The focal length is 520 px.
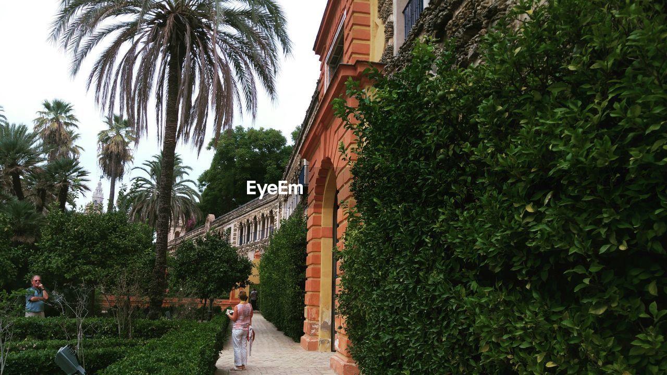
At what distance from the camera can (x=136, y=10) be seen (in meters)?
15.8

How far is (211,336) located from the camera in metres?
9.55

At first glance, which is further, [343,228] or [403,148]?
[343,228]

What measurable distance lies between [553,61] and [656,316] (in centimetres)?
163

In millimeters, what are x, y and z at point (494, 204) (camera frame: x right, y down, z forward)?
(1017, 107, 3264)

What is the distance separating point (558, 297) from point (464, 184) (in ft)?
4.59

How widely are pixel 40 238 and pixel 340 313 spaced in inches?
762

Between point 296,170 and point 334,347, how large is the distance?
14.7 meters

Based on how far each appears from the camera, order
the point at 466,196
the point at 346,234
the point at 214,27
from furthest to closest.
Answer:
the point at 214,27, the point at 346,234, the point at 466,196

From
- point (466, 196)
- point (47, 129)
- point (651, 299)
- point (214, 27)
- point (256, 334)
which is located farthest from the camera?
point (47, 129)

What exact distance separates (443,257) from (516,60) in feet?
5.71

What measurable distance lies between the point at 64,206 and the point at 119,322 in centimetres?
1727

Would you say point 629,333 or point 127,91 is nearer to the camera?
point 629,333

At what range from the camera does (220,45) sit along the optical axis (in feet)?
54.3

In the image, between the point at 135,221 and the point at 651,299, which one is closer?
the point at 651,299

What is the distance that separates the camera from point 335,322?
1270cm

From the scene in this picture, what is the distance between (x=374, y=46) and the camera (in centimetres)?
1114

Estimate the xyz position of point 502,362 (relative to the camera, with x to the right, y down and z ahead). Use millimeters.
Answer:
(1073, 1113, 3285)

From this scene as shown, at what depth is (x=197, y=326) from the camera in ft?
38.6

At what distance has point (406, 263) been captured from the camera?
16.1 feet

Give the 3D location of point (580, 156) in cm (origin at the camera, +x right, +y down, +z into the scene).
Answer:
(120, -15, 250)

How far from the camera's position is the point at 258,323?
26.7 metres

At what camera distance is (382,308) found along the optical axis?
18.0 feet
